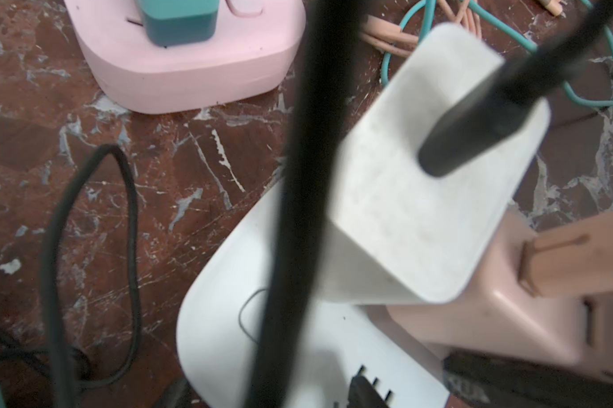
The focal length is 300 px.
Splitting the picture with one vertical line so the pink plug seen at (493, 323) and the socket seen at (215, 327) land on different sides, which side gets the pink plug seen at (493, 323): right or left? -> Right.
In a left-right flipped copy of this picture, which side would the socket seen at (215, 327) be on relative to the white plug seen at (423, 198), right or left? -> Right.
Does the white plug seen at (423, 198) fail to be nearer the lens than the socket seen at (215, 327)? -> No.
Using a depth slice that isolates whichever of the white plug seen at (423, 198) and the socket seen at (215, 327) is nearer, would the slice exclude the socket seen at (215, 327)? -> Yes.
Which vertical edge of the frame is the closest one to the white plug seen at (423, 198), left or right? -> Right.
